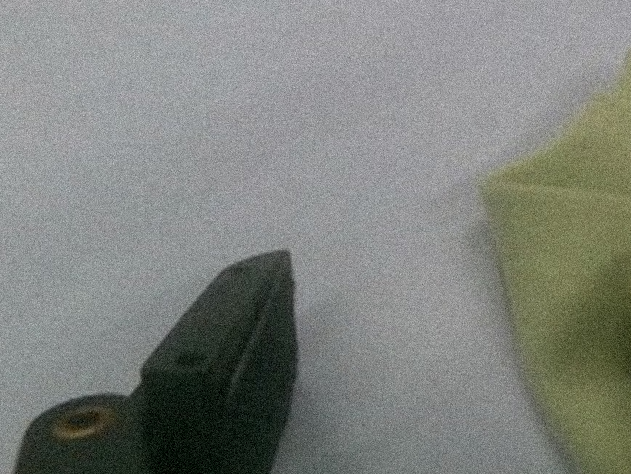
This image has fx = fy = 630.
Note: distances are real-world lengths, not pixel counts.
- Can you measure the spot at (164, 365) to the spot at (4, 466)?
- roughly 5.5 centimeters
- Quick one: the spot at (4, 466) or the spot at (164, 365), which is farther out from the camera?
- the spot at (4, 466)
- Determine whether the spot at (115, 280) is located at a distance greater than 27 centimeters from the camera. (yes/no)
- no
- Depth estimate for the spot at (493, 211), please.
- roughly 9.1 centimeters
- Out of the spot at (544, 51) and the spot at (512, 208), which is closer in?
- the spot at (512, 208)
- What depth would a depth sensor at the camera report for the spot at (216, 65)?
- roughly 15.2 centimeters
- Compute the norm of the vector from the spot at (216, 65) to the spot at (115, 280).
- roughly 5.8 centimeters
